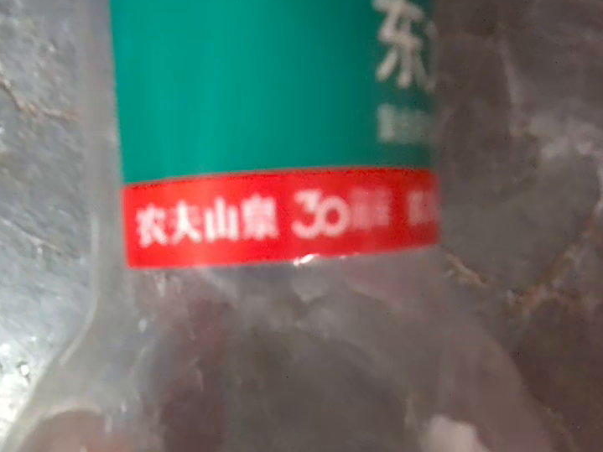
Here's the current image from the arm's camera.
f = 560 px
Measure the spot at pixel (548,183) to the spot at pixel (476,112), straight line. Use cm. That's roughly 1.7 cm.
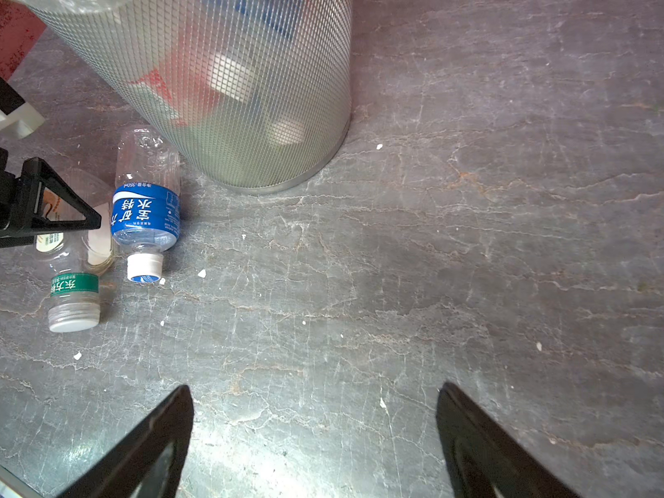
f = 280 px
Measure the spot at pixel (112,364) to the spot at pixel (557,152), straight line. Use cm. That's roughly 50.6 cm.
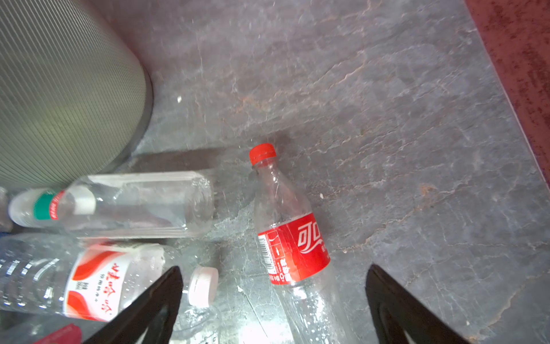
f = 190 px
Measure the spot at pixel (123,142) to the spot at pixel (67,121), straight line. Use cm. That's roughly 6.5 cm.
